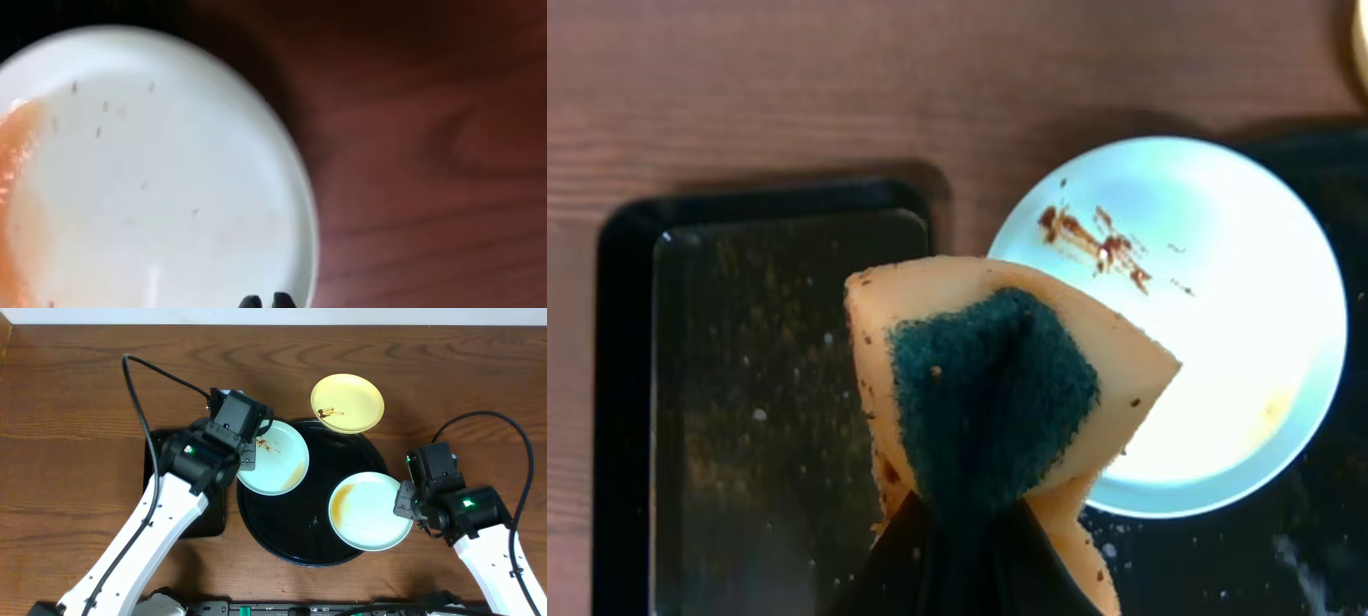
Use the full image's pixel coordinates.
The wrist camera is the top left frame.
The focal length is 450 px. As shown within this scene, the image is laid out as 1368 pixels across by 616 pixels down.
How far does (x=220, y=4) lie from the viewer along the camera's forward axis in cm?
22.9

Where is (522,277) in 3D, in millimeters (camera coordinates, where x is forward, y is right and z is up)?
(250, 140, -69)

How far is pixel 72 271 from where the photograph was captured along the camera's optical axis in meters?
0.215

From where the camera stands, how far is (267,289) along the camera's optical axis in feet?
0.643

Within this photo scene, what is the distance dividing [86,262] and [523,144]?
237 millimetres

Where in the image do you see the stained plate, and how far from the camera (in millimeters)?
(142, 200), 208 millimeters

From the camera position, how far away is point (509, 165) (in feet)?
0.801

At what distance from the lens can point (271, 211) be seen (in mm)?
191

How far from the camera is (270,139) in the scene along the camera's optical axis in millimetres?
183

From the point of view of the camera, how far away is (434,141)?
241mm

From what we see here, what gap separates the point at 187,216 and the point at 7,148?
0.306ft

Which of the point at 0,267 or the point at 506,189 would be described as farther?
the point at 506,189

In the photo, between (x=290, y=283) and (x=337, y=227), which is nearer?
(x=290, y=283)

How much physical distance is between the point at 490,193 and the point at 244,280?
144 millimetres

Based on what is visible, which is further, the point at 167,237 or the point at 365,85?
the point at 365,85

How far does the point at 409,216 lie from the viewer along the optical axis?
0.798ft

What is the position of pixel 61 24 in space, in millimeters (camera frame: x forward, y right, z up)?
(223, -108, 66)

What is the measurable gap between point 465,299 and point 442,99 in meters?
0.113
